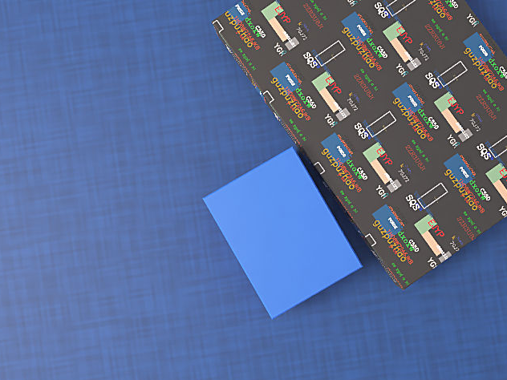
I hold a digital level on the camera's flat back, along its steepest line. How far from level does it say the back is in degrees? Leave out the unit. 4
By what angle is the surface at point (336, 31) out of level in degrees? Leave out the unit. 0
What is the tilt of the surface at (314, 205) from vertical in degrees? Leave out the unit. 90
